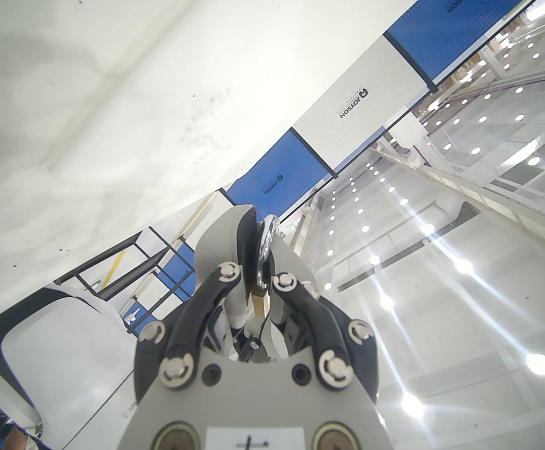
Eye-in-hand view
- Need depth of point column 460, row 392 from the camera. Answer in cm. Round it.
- ~520 cm.
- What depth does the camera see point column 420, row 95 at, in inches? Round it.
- ~92 in.
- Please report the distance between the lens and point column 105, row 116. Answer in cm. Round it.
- ~11 cm.
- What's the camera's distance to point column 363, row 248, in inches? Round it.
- ~378 in.
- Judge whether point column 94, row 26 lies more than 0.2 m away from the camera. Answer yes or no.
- No.
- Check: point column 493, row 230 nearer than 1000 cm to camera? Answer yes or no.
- Yes.
